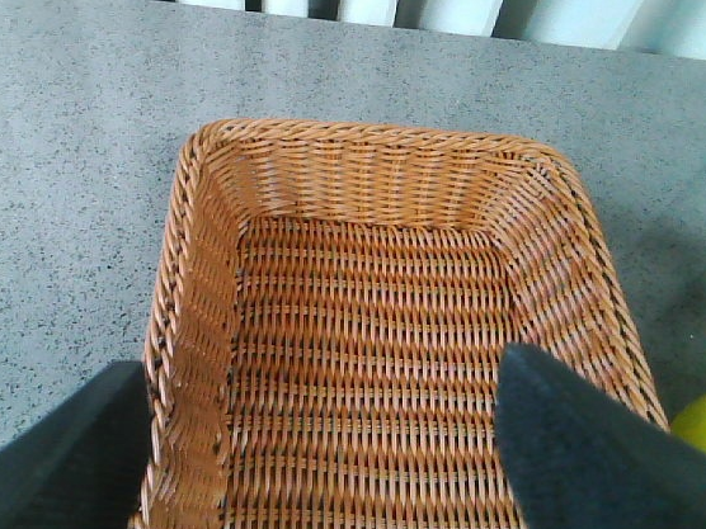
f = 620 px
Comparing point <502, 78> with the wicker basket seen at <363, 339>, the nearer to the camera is the wicker basket seen at <363, 339>.
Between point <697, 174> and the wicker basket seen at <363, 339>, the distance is 332 mm.
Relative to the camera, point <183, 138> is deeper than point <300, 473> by 132 mm.
